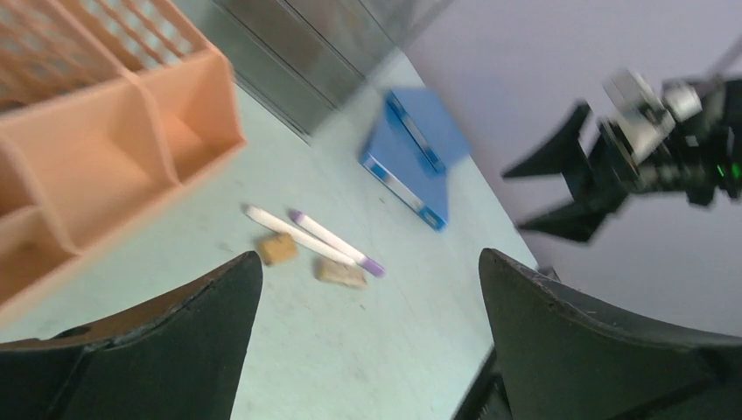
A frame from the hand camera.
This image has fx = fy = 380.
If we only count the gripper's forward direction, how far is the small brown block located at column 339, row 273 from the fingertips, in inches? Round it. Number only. 4
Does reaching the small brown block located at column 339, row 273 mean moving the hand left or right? left
